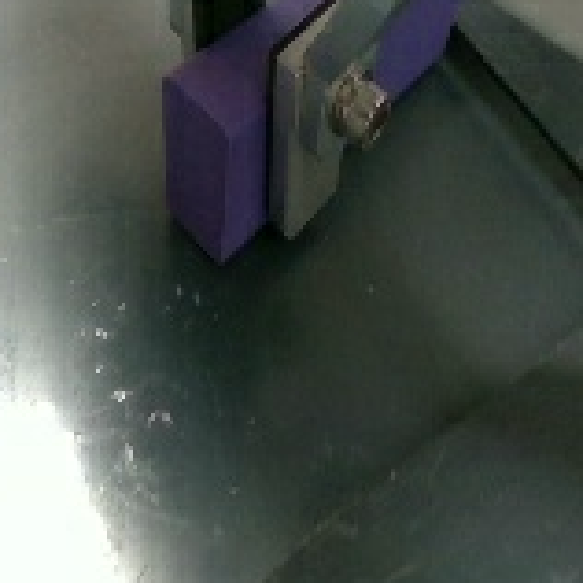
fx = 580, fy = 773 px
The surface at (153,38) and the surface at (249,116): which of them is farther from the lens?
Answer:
Looks like the surface at (153,38).
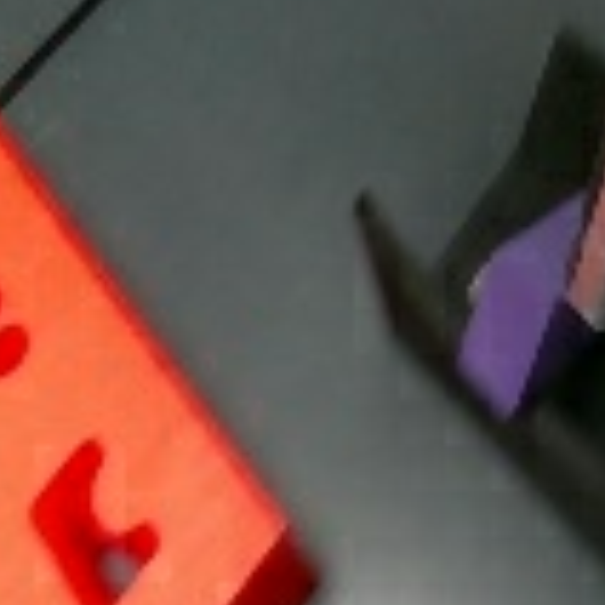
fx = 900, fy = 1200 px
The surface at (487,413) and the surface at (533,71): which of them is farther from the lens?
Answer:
Looks like the surface at (533,71).
